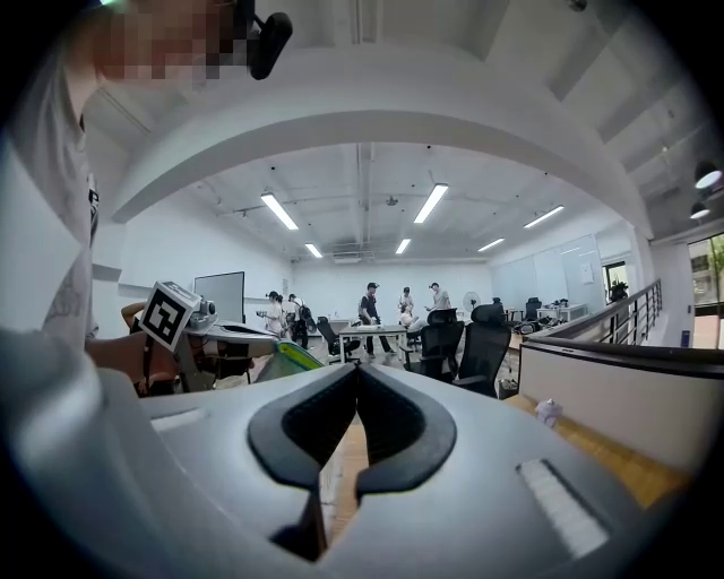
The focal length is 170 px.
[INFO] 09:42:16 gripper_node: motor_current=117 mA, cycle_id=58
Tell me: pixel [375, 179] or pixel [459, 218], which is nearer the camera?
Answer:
Pixel [375, 179] is in front.
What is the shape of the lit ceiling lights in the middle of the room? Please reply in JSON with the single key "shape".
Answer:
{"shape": "long and rectangular"}
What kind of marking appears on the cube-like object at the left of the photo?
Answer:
Black-and-white square fiducial-style markers
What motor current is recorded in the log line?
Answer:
117 mA
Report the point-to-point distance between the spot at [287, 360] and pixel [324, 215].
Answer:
I get 14.0 feet.
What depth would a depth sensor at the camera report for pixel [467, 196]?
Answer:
Estimated at 11.5 feet.
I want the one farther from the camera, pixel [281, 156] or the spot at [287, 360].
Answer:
Pixel [281, 156], it's more distant.
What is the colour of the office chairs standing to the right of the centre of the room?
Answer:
The office chairs are black.
